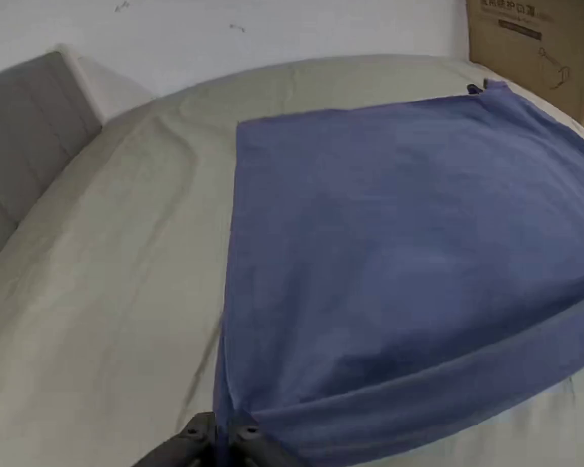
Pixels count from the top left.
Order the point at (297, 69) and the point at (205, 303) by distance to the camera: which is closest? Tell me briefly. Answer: That would be the point at (205, 303).
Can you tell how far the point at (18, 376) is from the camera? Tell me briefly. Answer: About 0.163 m from the camera.
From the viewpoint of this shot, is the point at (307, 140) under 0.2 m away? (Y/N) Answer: N.
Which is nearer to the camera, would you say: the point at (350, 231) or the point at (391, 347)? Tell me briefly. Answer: The point at (391, 347) is closer.
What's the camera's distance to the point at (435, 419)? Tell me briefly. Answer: Roughly 0.135 m from the viewpoint.
